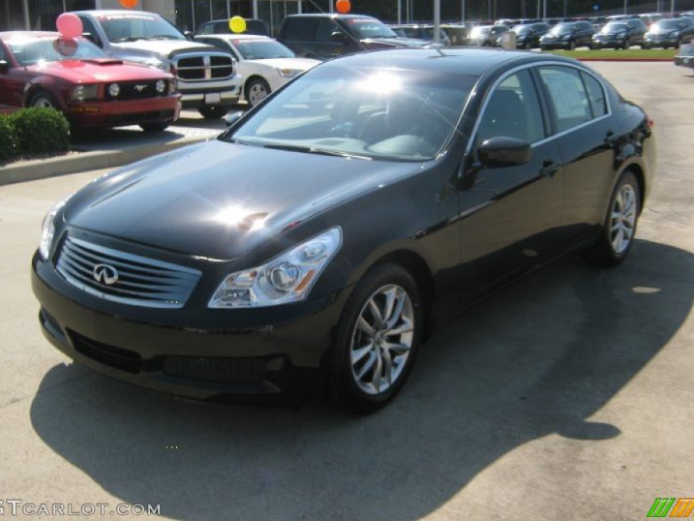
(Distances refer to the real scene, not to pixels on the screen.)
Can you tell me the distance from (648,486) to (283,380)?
1598mm

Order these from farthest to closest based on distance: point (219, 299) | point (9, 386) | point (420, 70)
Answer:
point (420, 70) > point (9, 386) > point (219, 299)

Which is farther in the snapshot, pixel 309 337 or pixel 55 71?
pixel 55 71

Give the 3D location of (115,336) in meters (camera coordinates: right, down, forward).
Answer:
(-1.02, 0.33, 3.70)

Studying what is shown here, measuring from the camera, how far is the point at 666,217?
315 inches

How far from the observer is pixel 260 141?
510 centimetres

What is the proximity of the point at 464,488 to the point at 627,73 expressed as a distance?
26.6m

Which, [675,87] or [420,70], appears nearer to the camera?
[420,70]

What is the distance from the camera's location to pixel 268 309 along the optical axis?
3572 millimetres

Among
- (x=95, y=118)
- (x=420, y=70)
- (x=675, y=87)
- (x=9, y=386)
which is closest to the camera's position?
(x=9, y=386)

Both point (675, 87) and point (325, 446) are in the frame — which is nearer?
point (325, 446)

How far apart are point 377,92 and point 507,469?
2.48m

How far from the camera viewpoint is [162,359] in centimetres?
364

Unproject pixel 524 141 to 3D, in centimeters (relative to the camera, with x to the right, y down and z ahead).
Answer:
(102, -68, 479)

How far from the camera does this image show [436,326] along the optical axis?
445cm

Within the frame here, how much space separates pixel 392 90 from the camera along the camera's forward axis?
16.6ft

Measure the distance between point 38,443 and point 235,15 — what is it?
135 ft

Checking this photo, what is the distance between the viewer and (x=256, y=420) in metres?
4.01

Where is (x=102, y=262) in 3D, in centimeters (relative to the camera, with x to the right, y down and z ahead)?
(-113, 1, 386)

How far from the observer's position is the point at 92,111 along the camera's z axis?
457 inches

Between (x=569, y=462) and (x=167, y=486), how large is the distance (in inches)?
67.9

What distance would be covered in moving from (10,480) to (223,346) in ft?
3.40

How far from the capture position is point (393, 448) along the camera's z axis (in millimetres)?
3763
